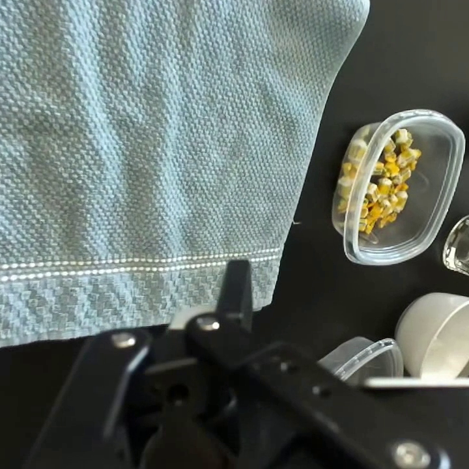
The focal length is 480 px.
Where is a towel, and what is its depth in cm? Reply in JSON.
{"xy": [96, 124], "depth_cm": 32.8}
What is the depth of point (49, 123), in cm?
31.0
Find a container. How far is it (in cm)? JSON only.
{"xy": [397, 241], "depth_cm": 56.9}
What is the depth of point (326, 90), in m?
0.449
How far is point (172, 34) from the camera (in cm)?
34.1
